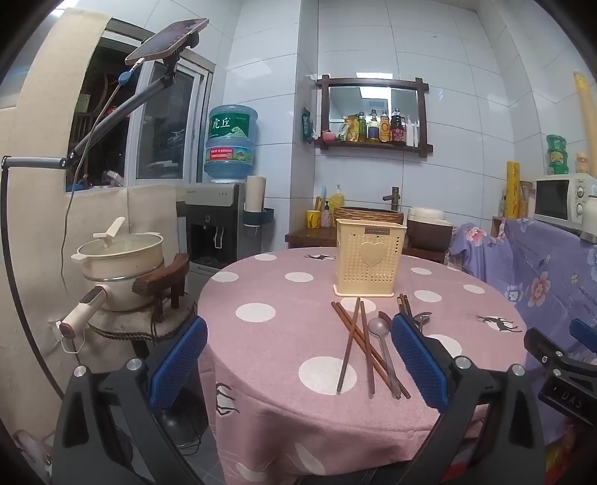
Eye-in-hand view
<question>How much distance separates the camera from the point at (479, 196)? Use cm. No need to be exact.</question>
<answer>approx. 114 centimeters</answer>
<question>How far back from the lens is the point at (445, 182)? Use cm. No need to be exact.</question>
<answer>approx. 122 centimeters</answer>
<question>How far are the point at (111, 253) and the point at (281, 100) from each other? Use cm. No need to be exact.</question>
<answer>approx. 111 centimeters</answer>
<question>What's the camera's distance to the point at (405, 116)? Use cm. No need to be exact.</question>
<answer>approx. 115 centimeters</answer>
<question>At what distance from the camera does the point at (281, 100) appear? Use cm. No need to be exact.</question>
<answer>approx. 107 centimeters</answer>
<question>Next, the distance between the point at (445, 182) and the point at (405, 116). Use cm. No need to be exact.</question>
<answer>approx. 49 centimeters</answer>
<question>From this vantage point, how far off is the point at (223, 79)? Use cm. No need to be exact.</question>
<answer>approx. 113 centimeters</answer>
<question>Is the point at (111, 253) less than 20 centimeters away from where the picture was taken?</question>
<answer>nope</answer>
